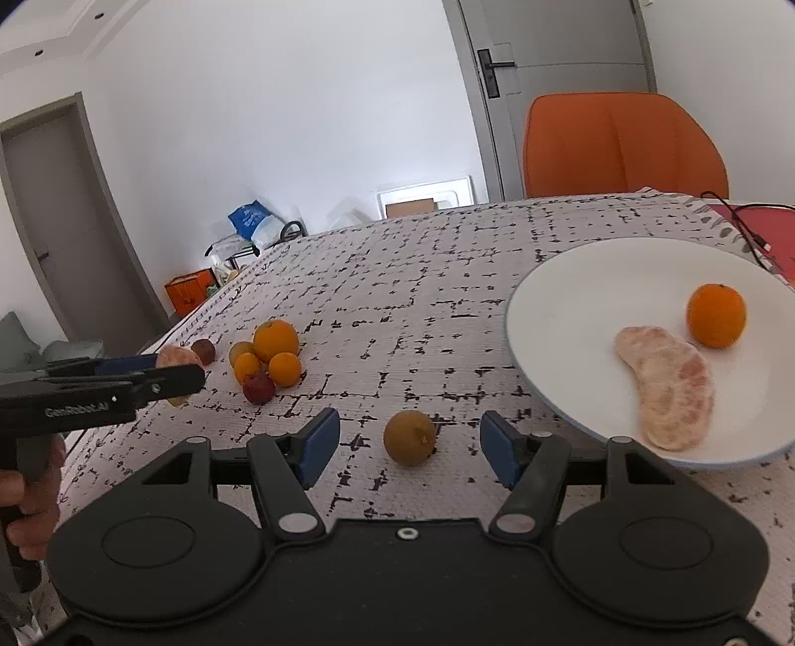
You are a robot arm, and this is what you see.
Suppose this photo were printed on window glass so it reads correctly from indoors. Seen from indoors, is the red fruit at (258, 387) to the left or right of the brown fruit at (410, 437)?
left
To tow the red fruit at (258, 387) closer to the centre of the photo, which side of it should the rope be tied to, right or left?
right
